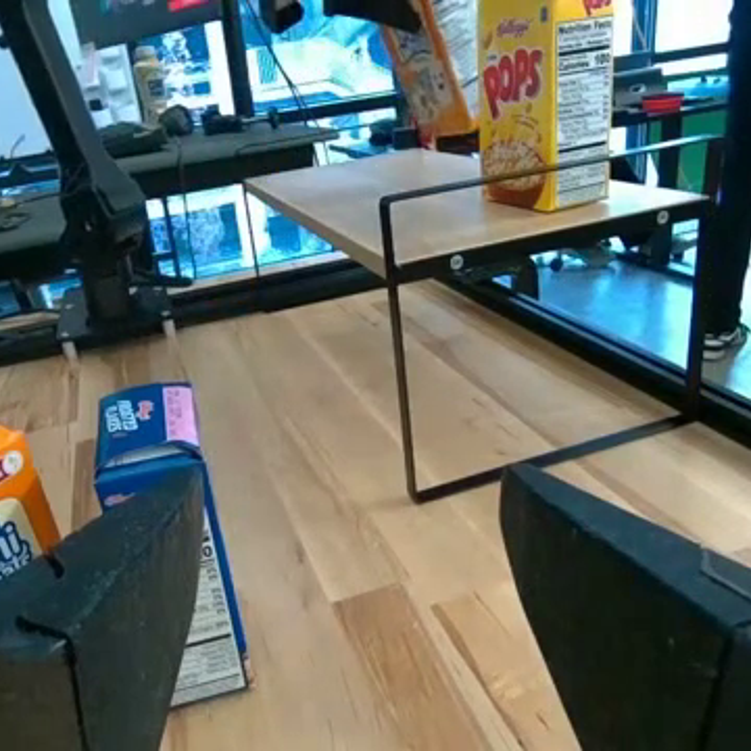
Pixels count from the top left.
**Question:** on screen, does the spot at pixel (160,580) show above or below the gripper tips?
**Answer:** The spot at pixel (160,580) appears below the gripper tips in the image.

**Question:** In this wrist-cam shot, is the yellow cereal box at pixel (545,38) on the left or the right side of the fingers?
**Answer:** Right for the yellow cereal box at pixel (545,38).

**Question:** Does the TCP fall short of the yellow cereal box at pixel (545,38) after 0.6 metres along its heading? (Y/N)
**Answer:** N

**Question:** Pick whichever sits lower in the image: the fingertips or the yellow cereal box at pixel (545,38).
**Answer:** The fingertips are lower in the image.

